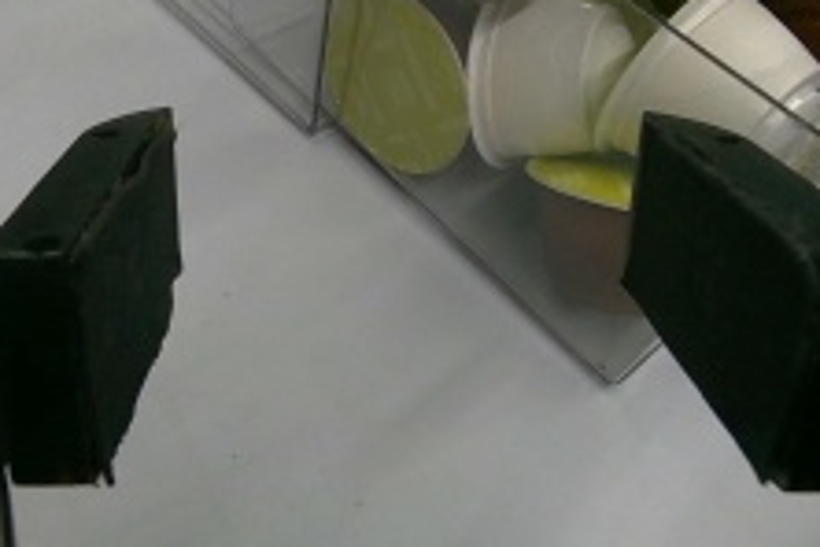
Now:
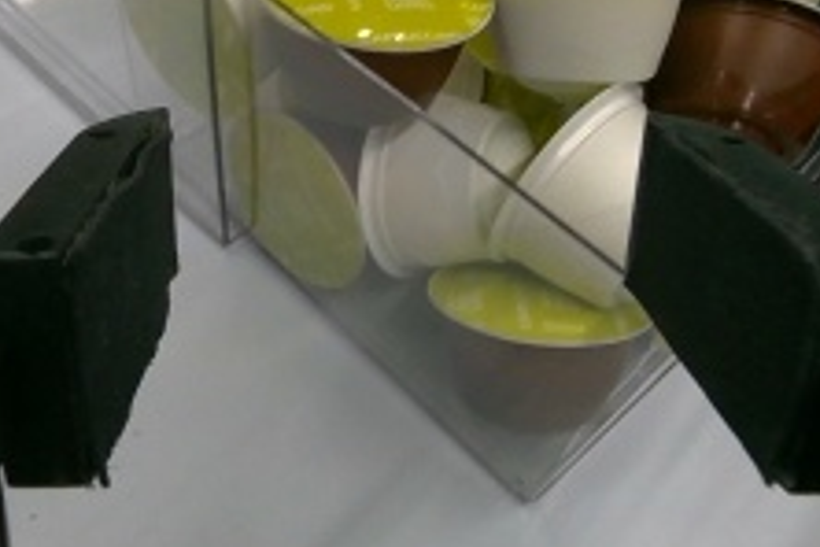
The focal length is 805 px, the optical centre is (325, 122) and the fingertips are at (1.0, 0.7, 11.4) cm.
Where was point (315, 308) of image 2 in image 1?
[401, 196]
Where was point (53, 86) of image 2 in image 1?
out of view
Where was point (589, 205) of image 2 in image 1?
[704, 82]
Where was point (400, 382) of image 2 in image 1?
[480, 274]
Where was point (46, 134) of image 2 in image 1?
[130, 25]
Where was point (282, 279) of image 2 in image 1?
[368, 168]
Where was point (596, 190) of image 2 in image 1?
[710, 70]
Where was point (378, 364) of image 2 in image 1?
[464, 250]
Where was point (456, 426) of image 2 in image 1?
[540, 312]
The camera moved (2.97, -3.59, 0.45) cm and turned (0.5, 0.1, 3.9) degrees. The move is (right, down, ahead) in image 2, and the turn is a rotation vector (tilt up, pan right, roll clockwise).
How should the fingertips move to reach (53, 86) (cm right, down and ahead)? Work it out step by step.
Same point in image 1: out of view, so can't triangulate
Depth by eye ≈ 33.8 cm
Right of the camera = (x − centre x) × depth ÷ focal length = (53 − 325) × 33.8 ÷ 805 = -11.4 cm
Down from the camera = (y − centre y) × depth ÷ focal length = (86 − 122) × 33.8 ÷ 805 = -1.5 cm
Offset = (right, down, depth) − fingertips = (-11.4, -1.5, 33.8) − (1.0, 0.7, 11.4) = (-12.4, -2.2, 22.4) cm
Between the fingers? no
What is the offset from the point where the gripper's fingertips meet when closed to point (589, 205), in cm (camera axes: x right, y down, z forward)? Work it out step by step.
Same point in image 1: (704, 82)
Lens distortion: small
Without the rotation = (704, 82) rotated by (-0.5, -0.1, -3.9) degrees = (699, 63)
Parallax in y = 63 − 205 = -142 px
Pixels from centre = 63 − 122 = -59 px
Depth = (focal length × move down − pixels from centre × move ahead) ÷ parallax = (805 × (-3.59) − (-59) × 0.45) ÷ (-142) = (-2889.95 − (-26.55)) ÷ (-142) = -2863.4 ÷ (-142) = 20.2 cm
Right of the camera = (x − centre x) × depth ÷ focal length = (589 − 325) × 20.2 ÷ 805 = 6.6 cm
Down from the camera = (y − centre y) × depth ÷ focal length = (205 − 122) × 20.2 ÷ 805 = 2.1 cm
Offset = (right, down, depth) − fingertips = (6.6, 2.1, 20.2) − (1.0, 0.7, 11.4) = (5.6, 1.4, 8.8) cm
Between the fingers? no
